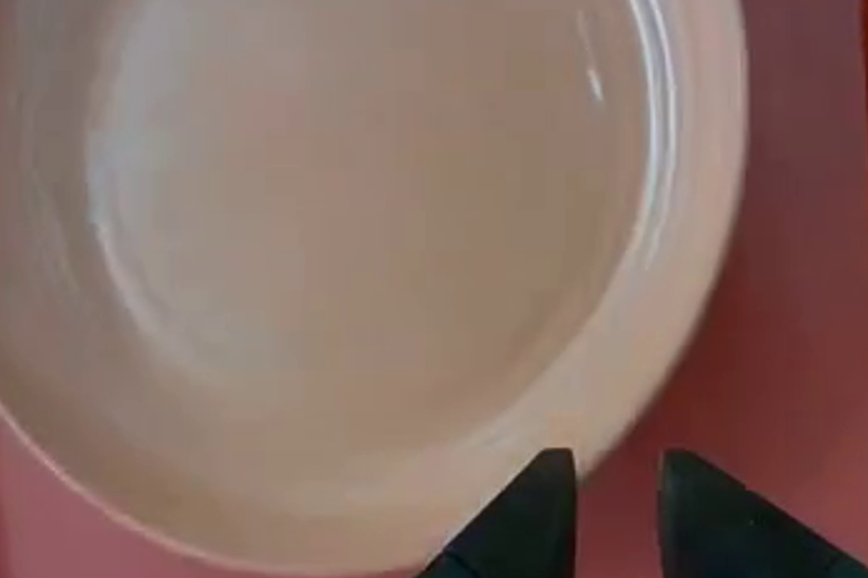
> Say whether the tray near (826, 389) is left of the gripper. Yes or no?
No
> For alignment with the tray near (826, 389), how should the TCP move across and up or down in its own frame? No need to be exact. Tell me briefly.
Shift 7 cm right and 3 cm down.
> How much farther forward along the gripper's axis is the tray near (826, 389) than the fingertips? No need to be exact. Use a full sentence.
Projected onto the approach axis, the distance from the fingertips to the tray near (826, 389) comes to 11 cm.
